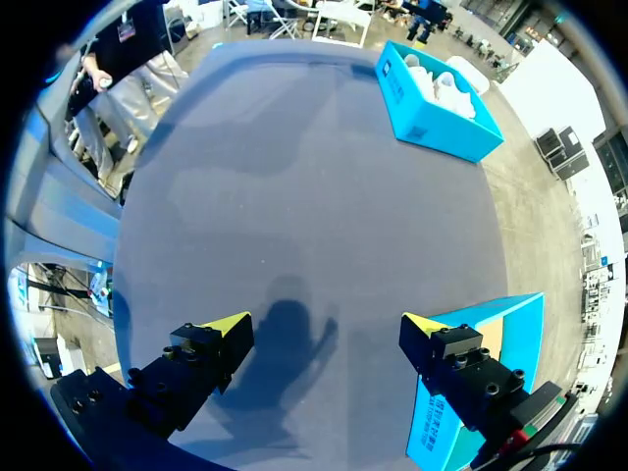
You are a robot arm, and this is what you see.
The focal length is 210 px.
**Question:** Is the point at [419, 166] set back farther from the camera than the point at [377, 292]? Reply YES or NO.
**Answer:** YES

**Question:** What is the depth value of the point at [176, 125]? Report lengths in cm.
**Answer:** 35.9

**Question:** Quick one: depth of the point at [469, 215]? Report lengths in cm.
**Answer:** 43.1

